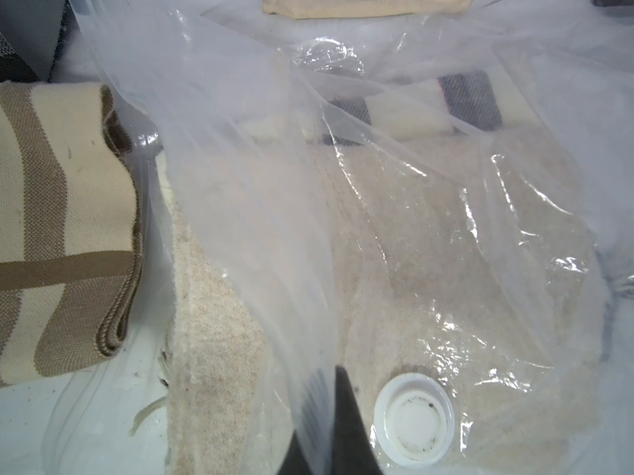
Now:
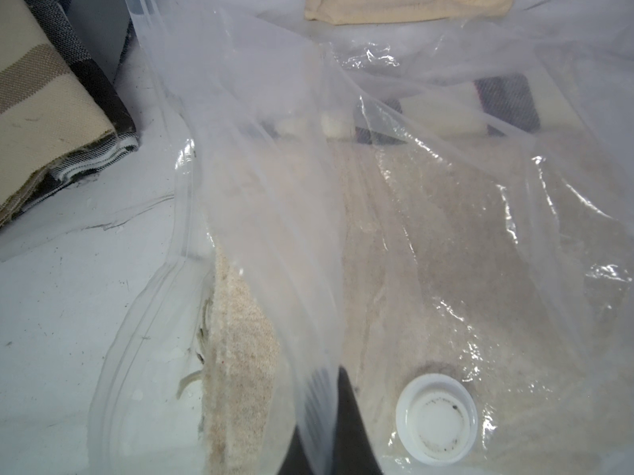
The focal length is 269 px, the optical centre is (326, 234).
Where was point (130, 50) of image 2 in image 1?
[68, 45]
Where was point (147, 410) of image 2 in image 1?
[108, 444]
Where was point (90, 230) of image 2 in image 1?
hidden
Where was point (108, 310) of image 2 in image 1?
hidden
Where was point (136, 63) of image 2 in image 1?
[74, 60]
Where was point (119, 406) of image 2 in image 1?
[76, 443]
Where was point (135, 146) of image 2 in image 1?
hidden
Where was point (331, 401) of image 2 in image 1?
on the gripper
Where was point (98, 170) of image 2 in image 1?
hidden
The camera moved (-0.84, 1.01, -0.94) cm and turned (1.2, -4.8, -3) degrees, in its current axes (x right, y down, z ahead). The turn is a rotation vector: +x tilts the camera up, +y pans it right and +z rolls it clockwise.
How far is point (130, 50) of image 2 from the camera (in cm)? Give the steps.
Match in image 1: (68, 45)
Lens distortion: small, but non-square pixels can throw off triangulation
Depth ≈ 34.5 cm
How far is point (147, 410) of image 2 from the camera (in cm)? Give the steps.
Match in image 1: (108, 444)
Lens distortion: small, but non-square pixels can throw off triangulation
Depth ≈ 26.2 cm
